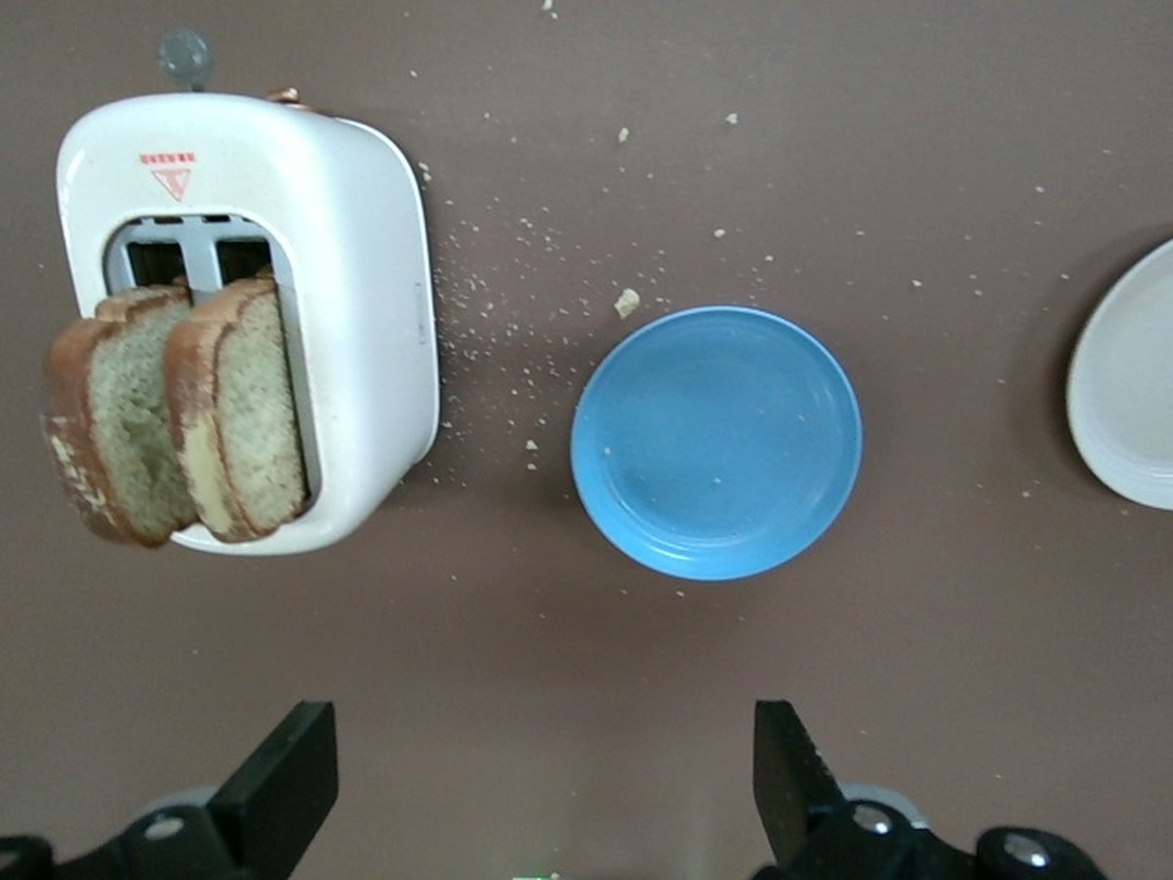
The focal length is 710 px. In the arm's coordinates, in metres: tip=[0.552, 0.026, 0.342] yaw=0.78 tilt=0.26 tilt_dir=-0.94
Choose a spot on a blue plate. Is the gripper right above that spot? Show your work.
Blue plate: pixel (719, 431)
Where the gripper would land: (594, 373)
Gap right in the picture: about 0.087 m
Gap up in the picture: about -0.048 m
Picture right, in the arm's axes = (cos(yaw), sin(yaw)) = (cos(0.78), sin(0.78)) = (0.711, 0.703)
Picture up, in the arm's axes = (-sin(yaw), cos(yaw)) = (-0.703, 0.711)
Move = gap right * picture right + gap up * picture up = 0.087 * (0.711, 0.703) + (-0.048) * (-0.703, 0.711) = (0.096, 0.027) m
Target = tip + move = (0.552, 0.026) + (0.096, 0.027) = (0.648, 0.053) m
Length of the move = sqrt(0.096^2 + 0.027^2) = 0.100 m
Lined up (within 0.02 m)? 0.100 >= 0.02, so no
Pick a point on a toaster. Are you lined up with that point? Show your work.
Toaster: pixel (206, 187)
Where the gripper would land: (594, 373)
Gap right in the picture: about -0.164 m
Gap up in the picture: about 0.120 m
Picture right, in the arm's axes = (cos(yaw), sin(yaw)) = (cos(0.78), sin(0.78)) = (0.711, 0.703)
Picture up, in the arm's axes = (-sin(yaw), cos(yaw)) = (-0.703, 0.711)
Move = gap right * picture right + gap up * picture up = -0.164 * (0.711, 0.703) + 0.120 * (-0.703, 0.711) = (-0.201, -0.030) m
Target = tip + move = (0.552, 0.026) + (-0.201, -0.030) = (0.351, -0.004) m
Length of the move = sqrt((-0.201)^2 + (-0.030)^2) = 0.203 m
Lined up (within 0.02 m)? 0.203 >= 0.02, so no
